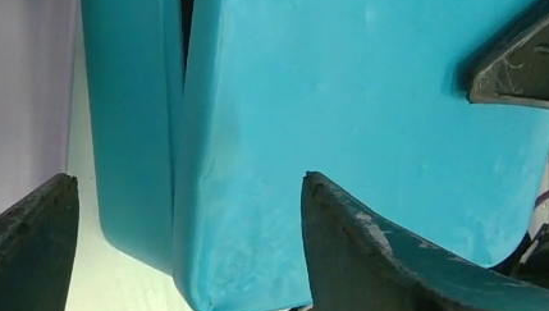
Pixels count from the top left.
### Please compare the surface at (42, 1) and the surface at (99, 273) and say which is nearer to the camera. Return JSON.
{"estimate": "surface at (42, 1)"}

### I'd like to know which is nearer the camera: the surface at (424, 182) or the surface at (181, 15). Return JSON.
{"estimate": "surface at (181, 15)"}

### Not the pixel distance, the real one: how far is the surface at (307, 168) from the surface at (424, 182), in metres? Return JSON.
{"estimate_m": 0.061}

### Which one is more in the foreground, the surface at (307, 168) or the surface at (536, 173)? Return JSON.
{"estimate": "surface at (307, 168)"}

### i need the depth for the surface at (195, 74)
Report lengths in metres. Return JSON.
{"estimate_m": 0.172}

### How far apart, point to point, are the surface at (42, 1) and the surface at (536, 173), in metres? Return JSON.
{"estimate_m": 0.235}

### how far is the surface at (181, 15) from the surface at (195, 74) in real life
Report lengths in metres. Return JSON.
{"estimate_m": 0.020}

